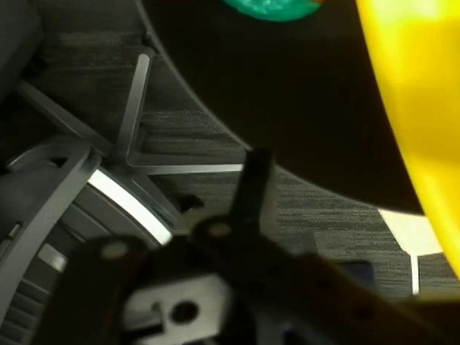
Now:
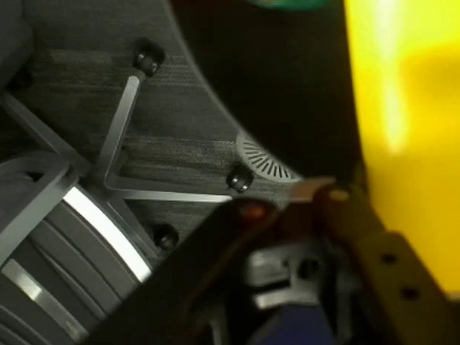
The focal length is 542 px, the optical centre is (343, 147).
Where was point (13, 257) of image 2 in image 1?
[47, 241]
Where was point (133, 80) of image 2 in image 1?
[144, 58]
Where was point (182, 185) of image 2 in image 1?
[202, 157]
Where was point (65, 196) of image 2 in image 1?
[90, 179]
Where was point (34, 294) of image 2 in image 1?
hidden
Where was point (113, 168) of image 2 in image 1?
[134, 145]
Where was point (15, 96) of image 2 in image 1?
[31, 83]
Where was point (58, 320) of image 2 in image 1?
hidden
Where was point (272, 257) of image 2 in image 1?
moved
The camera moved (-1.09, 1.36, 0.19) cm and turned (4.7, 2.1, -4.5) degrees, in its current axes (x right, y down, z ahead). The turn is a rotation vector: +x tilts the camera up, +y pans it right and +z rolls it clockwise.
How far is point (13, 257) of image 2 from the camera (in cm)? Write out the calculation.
Same point in image 1: (47, 241)
Lens distortion: small
With the camera's turn undone = (47, 241) rotated by (-4.7, -2.1, 4.5) degrees = (7, 265)
Disparity in y = 265 - 257 = 8 px, too small to triangulate
Estimated depth ≈ 90.9 cm
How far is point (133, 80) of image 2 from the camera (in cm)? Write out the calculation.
Same point in image 1: (144, 58)
Lens distortion: small
With the camera's turn undone = (144, 58) rotated by (-4.7, -2.1, 4.5) degrees = (129, 86)
Disparity in y = 86 - 80 = 6 px, too small to triangulate
Estimated depth ≈ 124.8 cm
